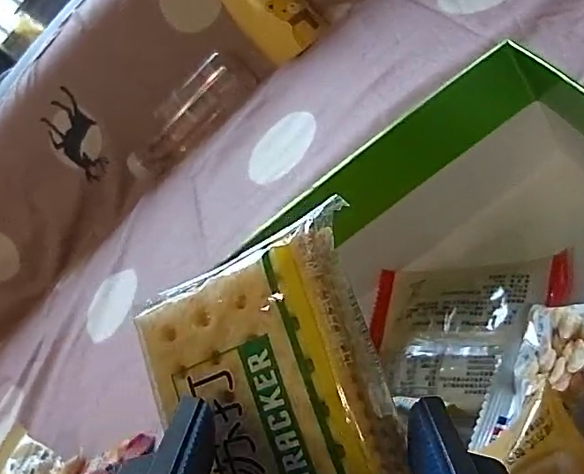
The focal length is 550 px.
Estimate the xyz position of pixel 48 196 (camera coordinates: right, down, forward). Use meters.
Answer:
(-0.297, -0.052, 0.619)

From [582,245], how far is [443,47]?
20.1 centimetres

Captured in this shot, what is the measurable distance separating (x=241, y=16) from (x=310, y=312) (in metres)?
0.47

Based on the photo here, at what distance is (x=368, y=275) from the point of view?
268 mm

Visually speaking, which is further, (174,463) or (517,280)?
(517,280)

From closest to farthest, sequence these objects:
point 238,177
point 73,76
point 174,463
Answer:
1. point 174,463
2. point 238,177
3. point 73,76

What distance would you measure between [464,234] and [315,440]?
170 mm

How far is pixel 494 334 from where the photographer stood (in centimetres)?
20.2

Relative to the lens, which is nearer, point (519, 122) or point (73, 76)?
point (519, 122)

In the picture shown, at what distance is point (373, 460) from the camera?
0.11 meters

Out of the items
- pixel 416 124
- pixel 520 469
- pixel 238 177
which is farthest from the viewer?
pixel 238 177

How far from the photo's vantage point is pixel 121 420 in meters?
0.36

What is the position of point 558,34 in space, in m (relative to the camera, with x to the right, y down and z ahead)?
(0.163, -0.128, 0.293)

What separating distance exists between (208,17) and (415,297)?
16.75 inches

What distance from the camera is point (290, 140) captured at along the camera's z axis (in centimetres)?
42.1

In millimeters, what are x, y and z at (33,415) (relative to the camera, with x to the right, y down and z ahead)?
(-248, 166, 459)

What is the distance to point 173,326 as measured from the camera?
0.14 m

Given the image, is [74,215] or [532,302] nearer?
[532,302]

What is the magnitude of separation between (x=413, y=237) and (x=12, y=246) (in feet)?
1.86

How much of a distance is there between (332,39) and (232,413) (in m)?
0.42

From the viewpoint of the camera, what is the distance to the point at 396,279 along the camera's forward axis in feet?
0.86

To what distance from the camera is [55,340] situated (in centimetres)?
50.7

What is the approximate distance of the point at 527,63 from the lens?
0.20 m
